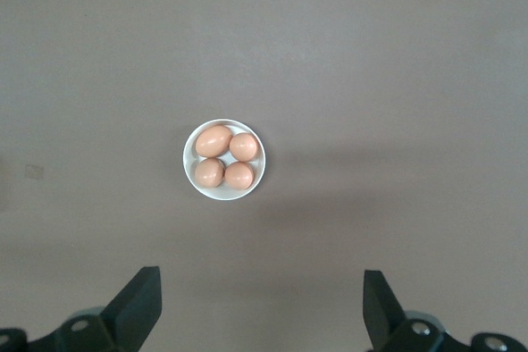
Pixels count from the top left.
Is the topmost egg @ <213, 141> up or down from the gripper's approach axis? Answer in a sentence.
For pointing at the topmost egg @ <213, 141>, the required vertical shift in gripper coordinates is up.
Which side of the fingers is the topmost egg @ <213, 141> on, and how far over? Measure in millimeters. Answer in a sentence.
Measured left/right from the fingertips, the topmost egg @ <213, 141> sits 96 millimeters left.
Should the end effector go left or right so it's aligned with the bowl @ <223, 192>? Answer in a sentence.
For alignment with the bowl @ <223, 192>, the direction of travel is left.
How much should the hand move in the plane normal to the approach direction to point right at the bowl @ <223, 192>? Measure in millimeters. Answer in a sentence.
To line the gripper up with the bowl @ <223, 192> in its own frame, it should move 82 millimeters left and 43 millimeters down.
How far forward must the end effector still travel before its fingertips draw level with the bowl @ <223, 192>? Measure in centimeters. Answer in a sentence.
The approach depth from the fingertips to the bowl @ <223, 192> is about 35.3 centimeters.
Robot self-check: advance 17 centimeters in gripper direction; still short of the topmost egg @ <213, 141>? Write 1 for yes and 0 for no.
1
